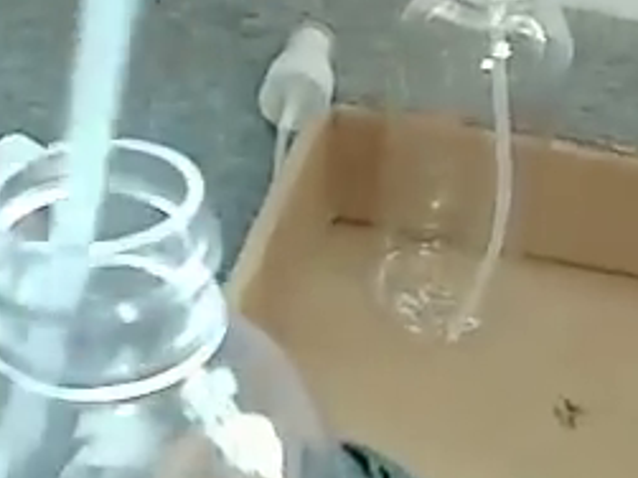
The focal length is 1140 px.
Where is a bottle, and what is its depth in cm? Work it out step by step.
Location: (481, 39)
Edges: (400, 24), (568, 66)
Apparent size = √((568 − 400)² + (66 − 24)²) = 173 px
True size ≈ 3.9 cm
Distance from the camera = focal length × true size / apparent size = 1140 × 3.9 / 173 = 25.7 cm
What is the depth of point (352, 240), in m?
0.337
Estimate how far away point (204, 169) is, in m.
0.364
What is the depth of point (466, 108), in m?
0.270
